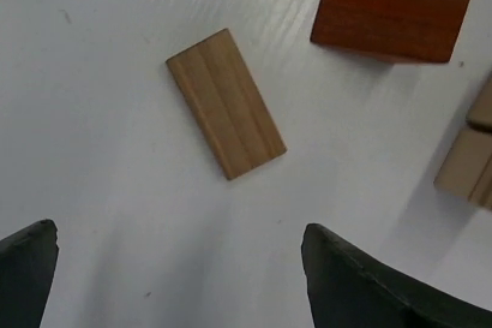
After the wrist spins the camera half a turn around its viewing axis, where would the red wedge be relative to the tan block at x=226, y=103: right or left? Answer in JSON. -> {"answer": "left"}
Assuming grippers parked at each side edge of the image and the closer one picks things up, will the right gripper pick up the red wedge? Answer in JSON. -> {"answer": "yes"}
